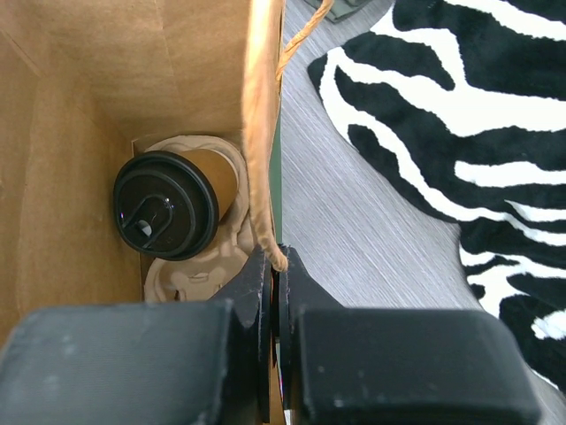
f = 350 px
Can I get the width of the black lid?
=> 2.9 in or so.
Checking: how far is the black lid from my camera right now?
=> Estimated at 9.3 in.
